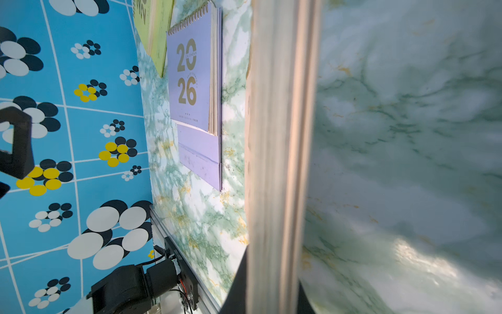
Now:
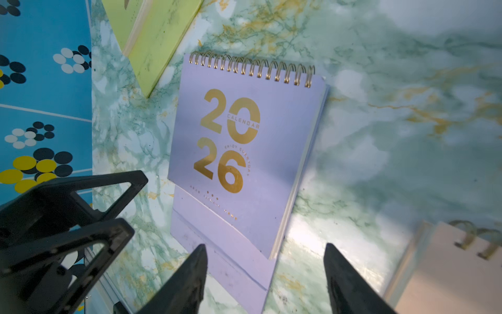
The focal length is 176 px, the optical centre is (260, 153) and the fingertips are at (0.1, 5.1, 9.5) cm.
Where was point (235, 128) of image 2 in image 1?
[189, 62]
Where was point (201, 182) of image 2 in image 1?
[182, 109]
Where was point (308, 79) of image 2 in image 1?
[207, 7]
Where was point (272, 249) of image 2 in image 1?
[210, 125]
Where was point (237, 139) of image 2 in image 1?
[190, 68]
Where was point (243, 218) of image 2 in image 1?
[199, 117]
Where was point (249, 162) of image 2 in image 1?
[196, 78]
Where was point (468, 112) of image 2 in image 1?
out of view
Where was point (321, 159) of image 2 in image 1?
[227, 57]
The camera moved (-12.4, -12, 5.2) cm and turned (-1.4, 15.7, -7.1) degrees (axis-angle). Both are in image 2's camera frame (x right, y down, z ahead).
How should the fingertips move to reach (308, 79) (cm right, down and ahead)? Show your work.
Same point in image 1: (207, 7)
Lens distortion: small
Corrected for the turn = (207, 7) rotated by (1.4, -15.7, 7.1) degrees = (169, -28)
Parallax in x = 169 - 308 = -139 px
Pixels from centre = 169 - 260 = -91 px
Depth = (focal length * move right - pixels from centre * move ahead) / parallax = (176 * (-12.4) - (-91) * 5.2) / (-139) = (-2182.4 - (-473.2)) / (-139) = -1709.2 / (-139) = 12.3 cm
Right of the camera ~ 3.3 cm
Down from the camera ~ -4.9 cm
From the fingertips = (right, down, depth) - fingertips = (3.3, -4.9, 12.3) - (0.1, 5.1, 9.5) = (3.2, -10.0, 2.8) cm
If I closed now, would that point be between the fingertips? no
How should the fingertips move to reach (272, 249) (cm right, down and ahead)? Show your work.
Same point in image 1: (210, 125)
Lens distortion: small
Corrected for the turn = (210, 125) rotated by (1.4, -15.7, 7.1) degrees = (157, 107)
Parallax in y = 107 - 249 = -142 px
Pixels from centre = 107 - 153 = -46 px
Depth = (focal length * move down - pixels from centre * move ahead) / parallax = (176 * (-12) - (-46) * 5.2) / (-142) = (-2112 - (-239.2)) / (-142) = -1872.8 / (-142) = 13.2 cm
Right of the camera ~ 0.9 cm
Down from the camera ~ 6.7 cm
From the fingertips = (right, down, depth) - fingertips = (0.9, 6.7, 13.2) - (0.1, 5.1, 9.5) = (0.8, 1.6, 3.7) cm
If I closed now, would that point be between the fingertips? no
